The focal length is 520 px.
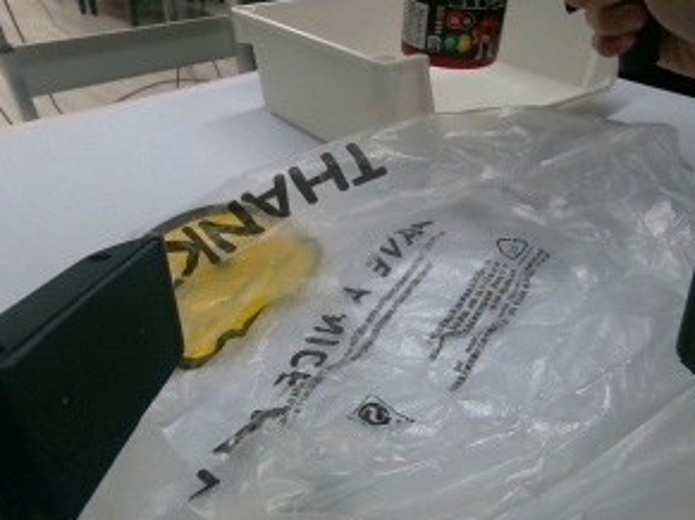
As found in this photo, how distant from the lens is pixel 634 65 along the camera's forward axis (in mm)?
318

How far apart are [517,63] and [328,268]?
14.63 inches

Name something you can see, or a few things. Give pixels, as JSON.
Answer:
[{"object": "clear plastic bag", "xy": [450, 327]}]

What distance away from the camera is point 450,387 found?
0.210 m

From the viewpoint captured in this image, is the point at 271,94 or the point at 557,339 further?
the point at 271,94

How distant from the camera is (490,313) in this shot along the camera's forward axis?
0.246 m

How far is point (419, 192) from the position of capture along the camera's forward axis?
301 mm

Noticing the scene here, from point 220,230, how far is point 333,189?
62 mm

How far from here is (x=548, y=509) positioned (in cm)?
16.6

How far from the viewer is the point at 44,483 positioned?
0.064 m

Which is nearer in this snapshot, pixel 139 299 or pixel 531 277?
pixel 139 299

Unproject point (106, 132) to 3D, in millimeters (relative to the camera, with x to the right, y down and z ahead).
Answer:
(-191, -102, 432)

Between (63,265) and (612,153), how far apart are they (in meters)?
0.307

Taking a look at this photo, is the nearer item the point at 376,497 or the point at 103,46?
the point at 376,497

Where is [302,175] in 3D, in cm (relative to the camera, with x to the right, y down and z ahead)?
(-2.3, -4.5, 27.7)

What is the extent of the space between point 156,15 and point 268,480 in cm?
289.4

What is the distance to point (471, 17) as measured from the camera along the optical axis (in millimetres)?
304

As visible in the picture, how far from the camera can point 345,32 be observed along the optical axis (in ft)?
1.602
